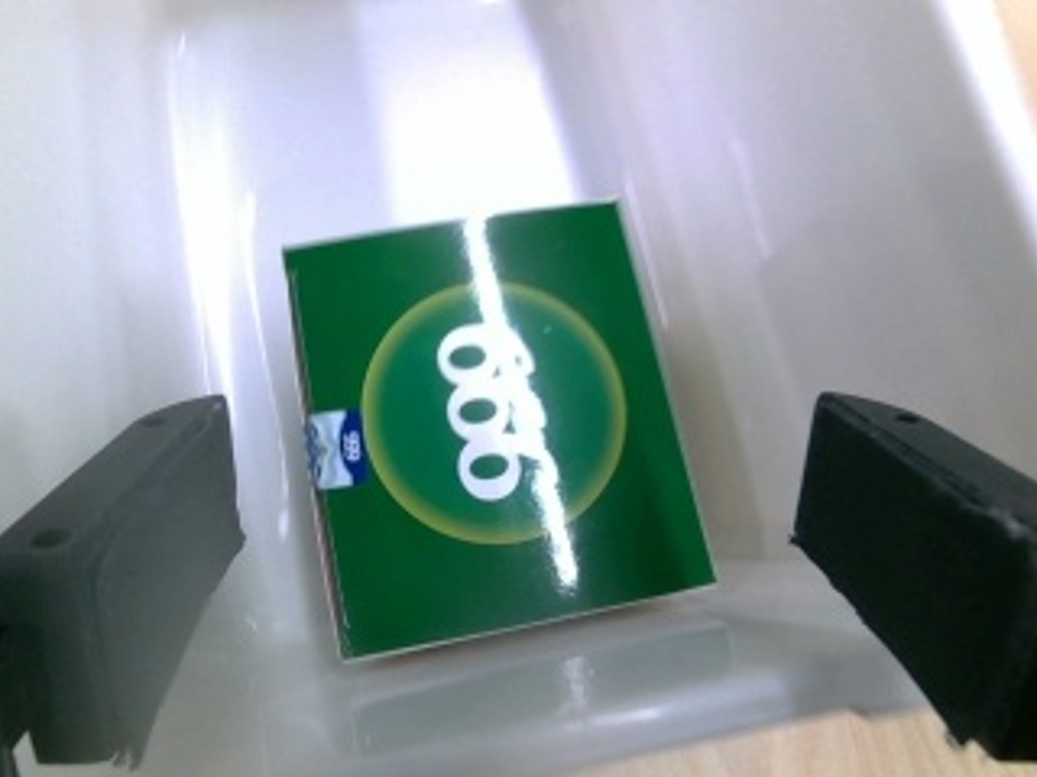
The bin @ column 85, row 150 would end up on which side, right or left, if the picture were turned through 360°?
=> left
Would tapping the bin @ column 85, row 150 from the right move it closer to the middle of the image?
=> no
